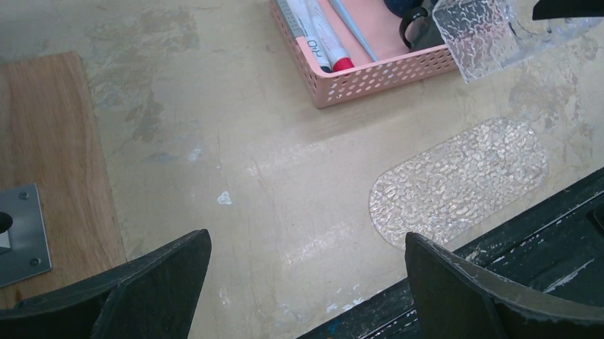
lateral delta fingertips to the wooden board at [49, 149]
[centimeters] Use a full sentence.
The lateral move that lines the hand up with the wooden board at [49, 149] is 30.8cm to the left.
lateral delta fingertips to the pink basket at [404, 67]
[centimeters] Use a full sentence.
The lateral move that lines the hand up with the pink basket at [404, 67] is 11.6cm to the right.
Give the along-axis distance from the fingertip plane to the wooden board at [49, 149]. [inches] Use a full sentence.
Only counting the approach direction, the wooden board at [49, 149] is forward of the fingertip plane by 7.8in.
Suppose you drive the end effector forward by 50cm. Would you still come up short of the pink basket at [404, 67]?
No
